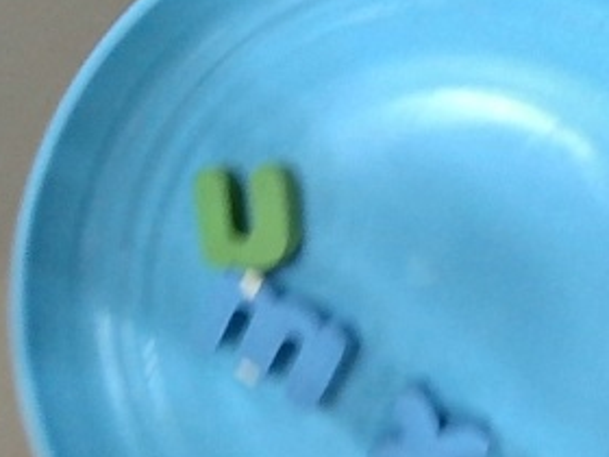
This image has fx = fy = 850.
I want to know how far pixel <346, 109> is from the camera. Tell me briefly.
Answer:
The depth is 19.1 cm.
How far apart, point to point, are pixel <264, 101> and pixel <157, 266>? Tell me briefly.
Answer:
My estimate is 4.9 cm.
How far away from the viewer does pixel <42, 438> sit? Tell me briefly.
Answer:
About 20.9 cm from the camera.
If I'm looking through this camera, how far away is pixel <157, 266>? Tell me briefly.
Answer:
Its depth is about 21.3 cm.
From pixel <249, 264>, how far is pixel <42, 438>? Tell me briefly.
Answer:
They're about 6.4 cm apart.
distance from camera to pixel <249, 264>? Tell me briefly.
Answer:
It's 20.1 cm away.
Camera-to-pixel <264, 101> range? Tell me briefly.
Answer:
Estimated at 19.6 cm.
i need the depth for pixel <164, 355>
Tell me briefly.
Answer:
Roughly 21.8 cm.
